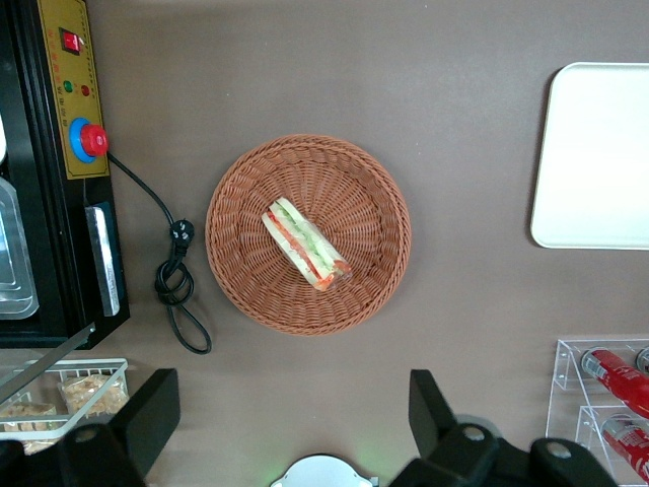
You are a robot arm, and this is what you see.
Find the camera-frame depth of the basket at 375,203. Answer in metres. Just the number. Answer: 0.581
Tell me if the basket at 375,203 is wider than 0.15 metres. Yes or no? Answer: yes
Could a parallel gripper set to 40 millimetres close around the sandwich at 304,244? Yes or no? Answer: no
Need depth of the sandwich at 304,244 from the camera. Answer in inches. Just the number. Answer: 20.4
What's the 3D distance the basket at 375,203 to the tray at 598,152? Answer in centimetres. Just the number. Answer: 33.7
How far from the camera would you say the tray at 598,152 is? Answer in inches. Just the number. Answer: 22.7
